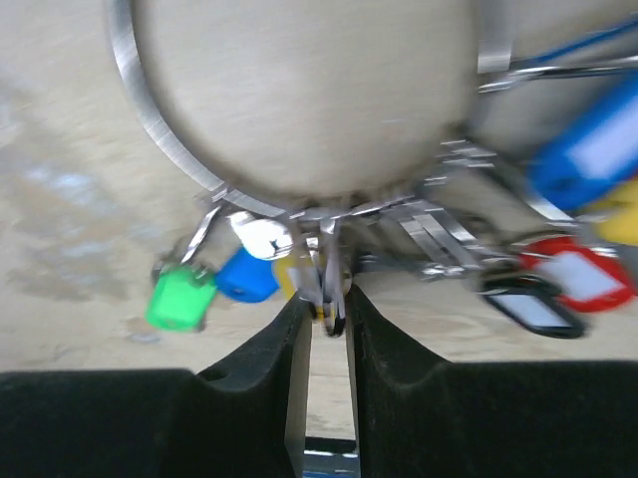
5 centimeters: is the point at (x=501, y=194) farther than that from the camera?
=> yes
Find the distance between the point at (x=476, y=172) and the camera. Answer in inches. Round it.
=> about 4 inches
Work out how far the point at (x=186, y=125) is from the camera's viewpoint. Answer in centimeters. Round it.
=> about 10 centimeters
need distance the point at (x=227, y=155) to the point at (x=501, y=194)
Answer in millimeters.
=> about 77 millimeters
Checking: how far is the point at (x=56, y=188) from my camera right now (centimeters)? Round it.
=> about 13 centimeters
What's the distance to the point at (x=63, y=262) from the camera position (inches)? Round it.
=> about 6 inches
